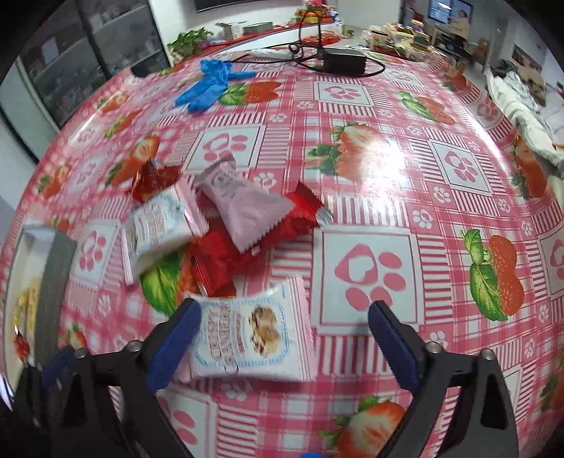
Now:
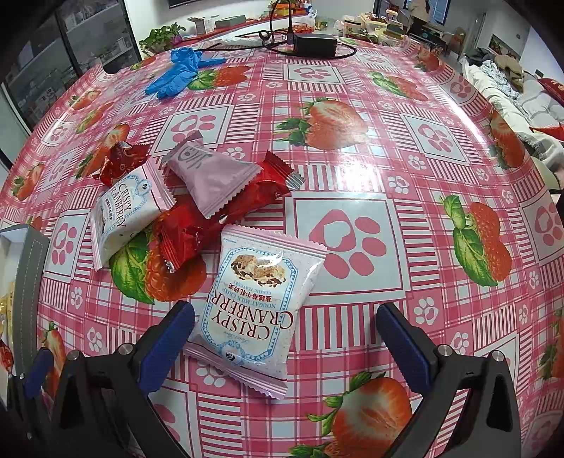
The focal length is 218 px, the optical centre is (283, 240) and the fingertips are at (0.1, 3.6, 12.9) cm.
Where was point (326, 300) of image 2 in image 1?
[345, 330]
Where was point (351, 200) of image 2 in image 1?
[376, 235]
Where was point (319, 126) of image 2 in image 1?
[349, 154]
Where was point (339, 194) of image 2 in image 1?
[365, 228]
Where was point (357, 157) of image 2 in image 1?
[385, 189]
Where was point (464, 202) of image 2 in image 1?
[484, 236]
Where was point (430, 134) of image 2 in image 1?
[456, 162]
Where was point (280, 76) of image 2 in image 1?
[311, 96]
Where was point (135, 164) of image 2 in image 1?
[167, 183]
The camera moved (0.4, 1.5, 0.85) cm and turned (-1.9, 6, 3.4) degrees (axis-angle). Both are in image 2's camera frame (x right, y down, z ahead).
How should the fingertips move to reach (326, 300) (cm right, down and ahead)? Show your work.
Match in image 1: (345, 330)
Lens distortion: too large to triangulate
Estimated depth: about 11.5 cm
Right of the camera: about 2.4 cm
Down from the camera: about 3.3 cm
From the fingertips = (right, down, depth) - fingertips = (2.4, 3.3, 11.5) - (0.1, 3.6, 12.9) = (2.3, -0.3, -1.4) cm
Between the fingers? maybe
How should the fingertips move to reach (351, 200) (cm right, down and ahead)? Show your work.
Match in image 1: (376, 235)
Lens distortion: small
Corrected for the turn = (376, 235) rotated by (1.9, -6, -3.4) degrees = (350, 223)
Parallax in y = 223 - 200 = 23 px
Pixels from centre = 223 - 240 = -17 px
Depth = (focal length * move down - pixels from centre * move ahead) / parallax = (218 * 1.5 - (-17) * 0.85) / 23 = (327 - (-14.45)) / 23 = 341.45 / 23 = 14.8 cm
Right of the camera: about 4.8 cm
Down from the camera: about -2.8 cm
From the fingertips = (right, down, depth) - fingertips = (4.8, -2.8, 14.8) - (0.1, 3.6, 12.9) = (4.7, -6.4, 1.9) cm
Between the fingers? no
